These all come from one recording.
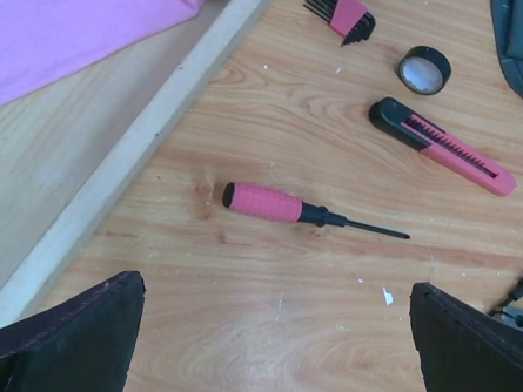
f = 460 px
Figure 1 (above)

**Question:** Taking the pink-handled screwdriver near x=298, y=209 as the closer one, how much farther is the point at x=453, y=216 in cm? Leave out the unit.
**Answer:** 6.6

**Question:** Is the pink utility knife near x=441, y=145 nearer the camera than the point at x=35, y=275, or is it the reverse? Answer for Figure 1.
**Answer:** point at x=35, y=275

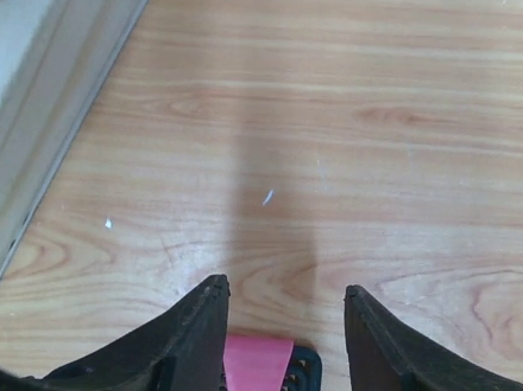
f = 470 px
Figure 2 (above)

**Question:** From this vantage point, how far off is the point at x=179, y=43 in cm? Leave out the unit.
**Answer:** 18.5

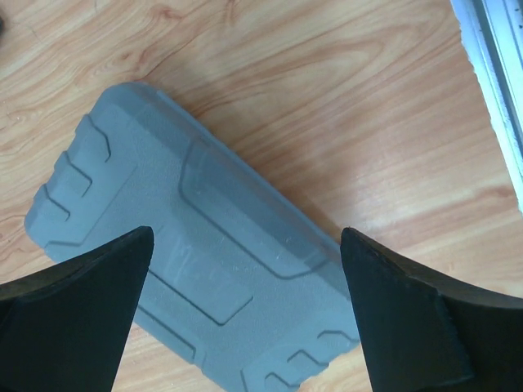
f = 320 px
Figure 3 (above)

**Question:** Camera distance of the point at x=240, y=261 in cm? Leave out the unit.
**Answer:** 17.2

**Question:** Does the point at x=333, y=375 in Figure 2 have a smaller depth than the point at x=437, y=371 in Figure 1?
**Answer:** no

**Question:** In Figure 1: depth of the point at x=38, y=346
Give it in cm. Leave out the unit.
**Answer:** 8.5

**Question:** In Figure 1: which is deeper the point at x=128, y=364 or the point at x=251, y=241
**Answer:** point at x=251, y=241

